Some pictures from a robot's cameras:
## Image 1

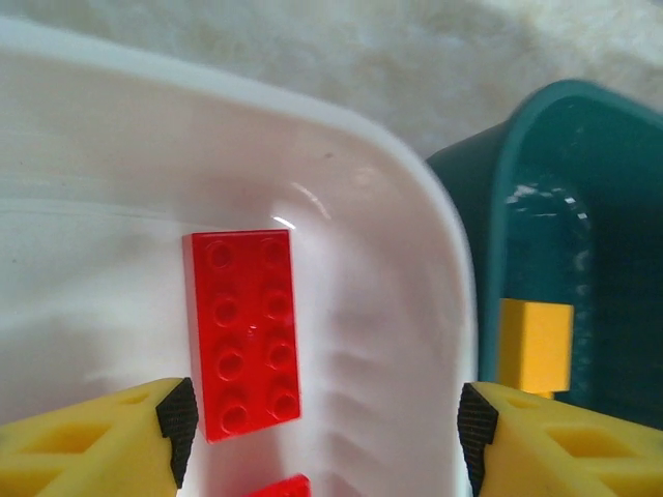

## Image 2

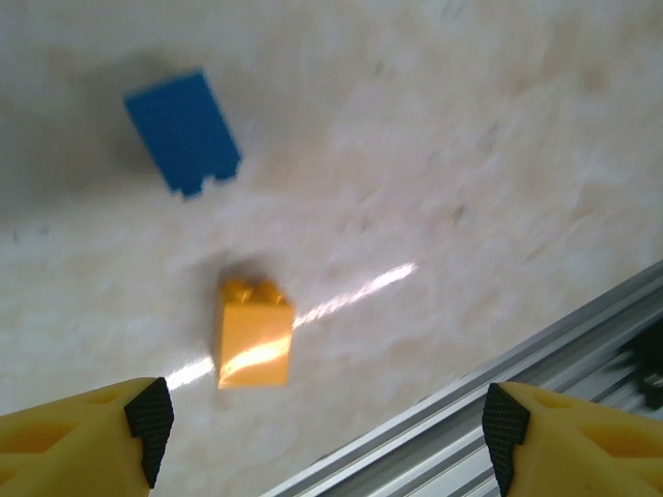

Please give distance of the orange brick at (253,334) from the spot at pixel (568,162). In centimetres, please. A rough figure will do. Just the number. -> 23
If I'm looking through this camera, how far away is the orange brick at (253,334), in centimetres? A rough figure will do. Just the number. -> 18
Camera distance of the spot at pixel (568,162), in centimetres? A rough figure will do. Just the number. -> 27
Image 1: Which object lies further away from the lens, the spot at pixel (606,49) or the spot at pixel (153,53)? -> spot at pixel (606,49)
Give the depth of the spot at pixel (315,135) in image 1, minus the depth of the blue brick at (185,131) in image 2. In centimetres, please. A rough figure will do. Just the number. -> -6
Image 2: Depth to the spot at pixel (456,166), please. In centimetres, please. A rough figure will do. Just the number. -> 24
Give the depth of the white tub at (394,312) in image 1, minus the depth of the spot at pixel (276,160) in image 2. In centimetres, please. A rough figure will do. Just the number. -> -8
